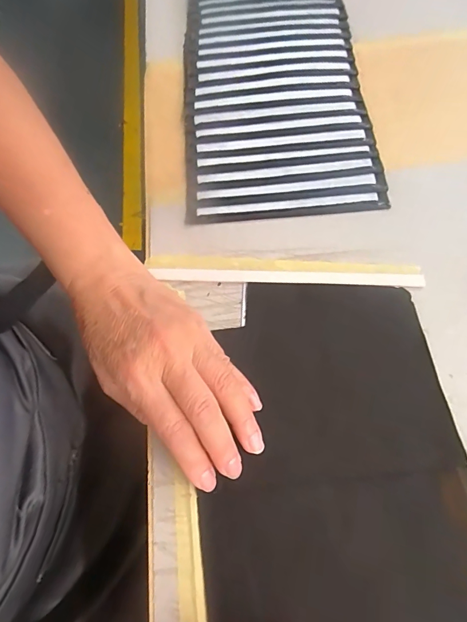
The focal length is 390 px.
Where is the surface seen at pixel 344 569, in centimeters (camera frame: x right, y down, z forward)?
(6.5, 15.2, 22.7)

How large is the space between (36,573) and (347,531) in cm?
24.4

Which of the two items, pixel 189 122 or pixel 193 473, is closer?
pixel 193 473

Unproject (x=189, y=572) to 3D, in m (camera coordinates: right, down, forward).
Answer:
(-0.026, 0.156, 0.231)

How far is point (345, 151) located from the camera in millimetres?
350

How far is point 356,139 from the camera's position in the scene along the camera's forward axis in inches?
13.81

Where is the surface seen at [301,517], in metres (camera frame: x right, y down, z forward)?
(0.042, 0.127, 0.239)

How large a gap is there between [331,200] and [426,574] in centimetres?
27.1

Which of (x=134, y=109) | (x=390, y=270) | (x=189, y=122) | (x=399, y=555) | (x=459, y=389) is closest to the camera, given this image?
(x=399, y=555)

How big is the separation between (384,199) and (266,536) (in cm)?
27.4

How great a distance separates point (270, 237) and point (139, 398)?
171 millimetres

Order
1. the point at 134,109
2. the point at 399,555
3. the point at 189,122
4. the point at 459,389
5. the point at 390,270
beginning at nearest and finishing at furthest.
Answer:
the point at 399,555 → the point at 459,389 → the point at 390,270 → the point at 189,122 → the point at 134,109

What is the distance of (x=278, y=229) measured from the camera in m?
0.328

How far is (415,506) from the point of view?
23.3 cm

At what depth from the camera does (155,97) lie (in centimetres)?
40.5

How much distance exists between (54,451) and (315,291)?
24.6cm

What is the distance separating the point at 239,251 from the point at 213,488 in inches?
7.02

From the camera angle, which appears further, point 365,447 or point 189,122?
point 189,122

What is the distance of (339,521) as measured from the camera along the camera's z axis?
9.29 inches

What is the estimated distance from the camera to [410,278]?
0.982ft

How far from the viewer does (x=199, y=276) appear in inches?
12.17

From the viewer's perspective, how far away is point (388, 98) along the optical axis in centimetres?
42.6

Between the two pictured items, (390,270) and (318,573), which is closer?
(318,573)
